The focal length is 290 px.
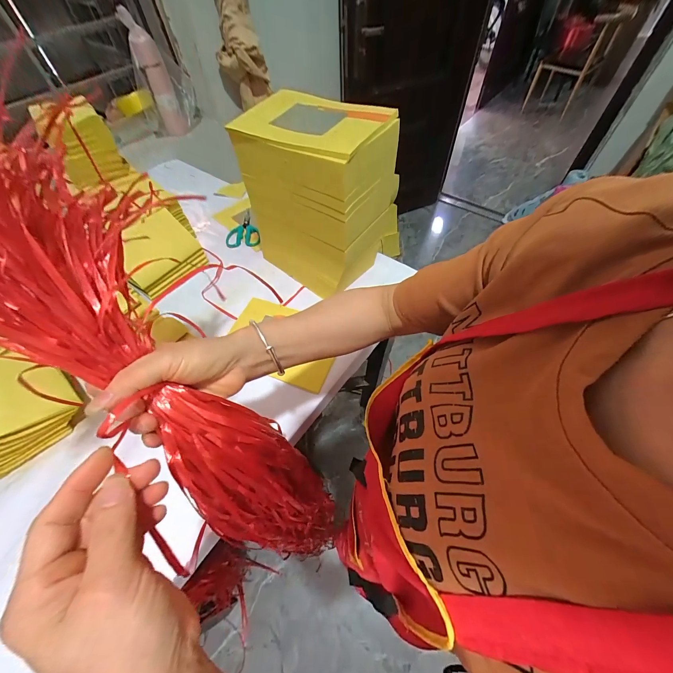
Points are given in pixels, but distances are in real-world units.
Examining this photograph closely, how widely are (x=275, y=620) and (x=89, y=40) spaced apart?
8.894ft

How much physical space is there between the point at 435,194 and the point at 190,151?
2084 millimetres

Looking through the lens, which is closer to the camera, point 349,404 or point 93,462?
point 93,462

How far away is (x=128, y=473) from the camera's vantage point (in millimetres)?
180

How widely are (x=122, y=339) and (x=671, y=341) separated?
12.39 inches

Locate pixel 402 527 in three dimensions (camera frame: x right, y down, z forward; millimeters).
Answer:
(45, 131, 200)

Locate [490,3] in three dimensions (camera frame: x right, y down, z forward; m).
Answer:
(0.942, -2.044, 1.799)

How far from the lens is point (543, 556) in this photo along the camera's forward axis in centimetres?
13.3

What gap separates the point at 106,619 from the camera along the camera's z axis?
0.427 feet

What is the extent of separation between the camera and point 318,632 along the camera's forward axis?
101.7 centimetres

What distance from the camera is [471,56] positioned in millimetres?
1995

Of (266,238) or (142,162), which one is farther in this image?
(142,162)

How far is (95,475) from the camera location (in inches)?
6.64

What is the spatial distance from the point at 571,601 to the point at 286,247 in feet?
2.025

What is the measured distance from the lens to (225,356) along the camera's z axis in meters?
0.243

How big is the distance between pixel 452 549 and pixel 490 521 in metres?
0.030

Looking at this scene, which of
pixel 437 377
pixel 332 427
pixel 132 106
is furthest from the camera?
pixel 332 427

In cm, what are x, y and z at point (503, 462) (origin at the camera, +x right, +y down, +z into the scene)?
(9.1, 6.9, 16.0)

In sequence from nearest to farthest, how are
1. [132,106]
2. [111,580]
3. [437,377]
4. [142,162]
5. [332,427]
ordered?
[111,580] → [437,377] → [132,106] → [142,162] → [332,427]

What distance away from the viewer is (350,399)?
147.8cm

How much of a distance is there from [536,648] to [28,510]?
71.1 centimetres

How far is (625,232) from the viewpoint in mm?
163

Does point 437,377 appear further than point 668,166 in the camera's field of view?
No
